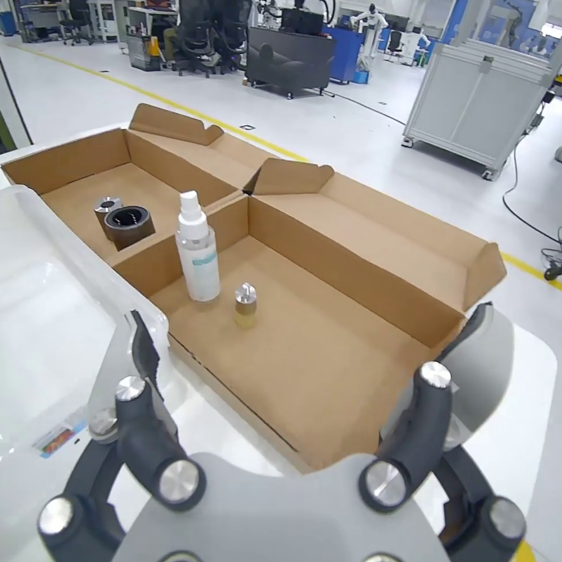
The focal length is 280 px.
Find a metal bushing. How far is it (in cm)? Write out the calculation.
Location: (128, 225)
Edge pixels: (108, 234), (149, 214)
Size in pixels = sqrt((149 - 108)**2 + (234 - 214)**2) = 46 px
True size ~ 5.3 cm
Depth = focal length * true size / size in pixels = 280 * 5.3 / 46 = 32.3 cm
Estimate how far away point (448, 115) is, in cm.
214.8
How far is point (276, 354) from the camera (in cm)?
30.9
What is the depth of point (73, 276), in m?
0.348
